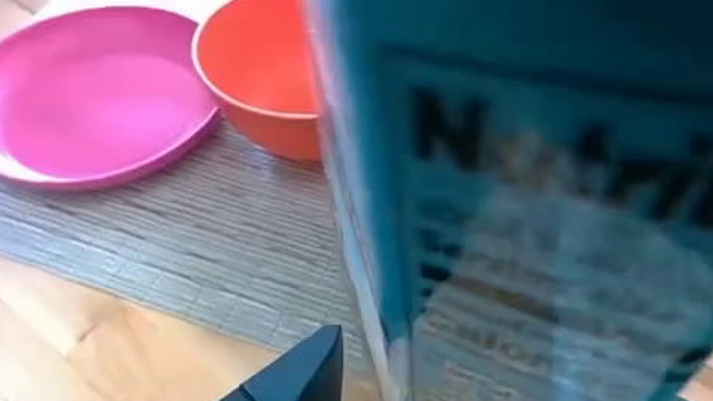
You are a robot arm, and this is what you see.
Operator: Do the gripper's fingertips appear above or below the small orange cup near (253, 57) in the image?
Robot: below
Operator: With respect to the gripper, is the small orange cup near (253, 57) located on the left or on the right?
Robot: left
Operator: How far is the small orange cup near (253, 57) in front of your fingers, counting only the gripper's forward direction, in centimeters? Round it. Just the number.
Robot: 30
